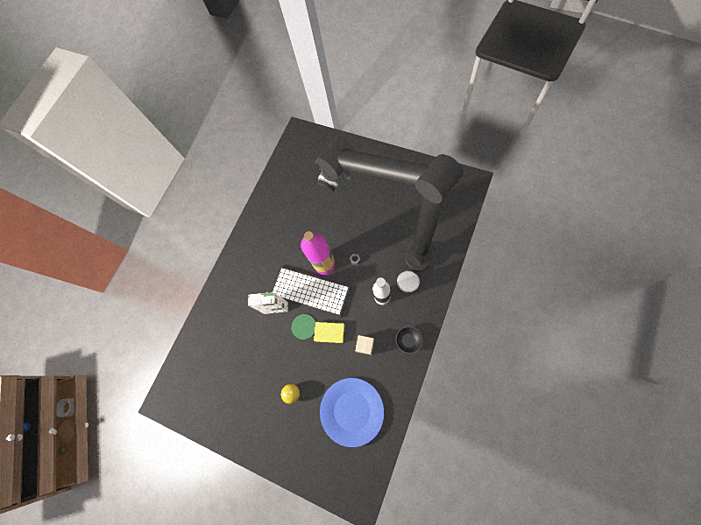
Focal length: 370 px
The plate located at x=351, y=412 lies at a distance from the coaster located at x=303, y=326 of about 0.4 metres.
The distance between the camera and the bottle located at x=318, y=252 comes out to 1.2 metres.
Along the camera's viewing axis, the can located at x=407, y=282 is 1.4 metres out.
